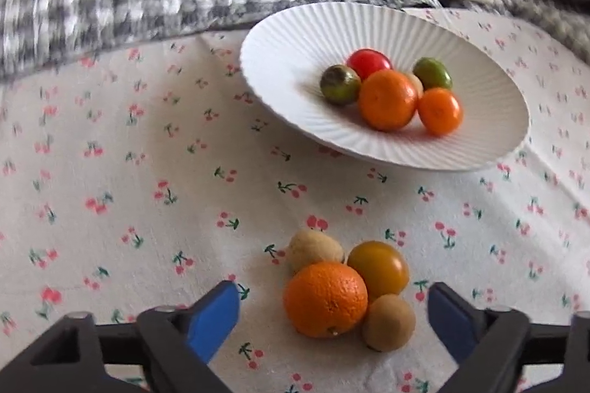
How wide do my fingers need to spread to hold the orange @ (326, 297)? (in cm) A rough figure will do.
4

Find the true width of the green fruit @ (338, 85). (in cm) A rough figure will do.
3

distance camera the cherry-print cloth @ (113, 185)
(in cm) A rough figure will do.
22

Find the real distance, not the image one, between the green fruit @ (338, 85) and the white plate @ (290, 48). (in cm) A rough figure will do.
6

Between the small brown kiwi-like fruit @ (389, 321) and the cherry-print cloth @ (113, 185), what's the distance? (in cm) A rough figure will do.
18

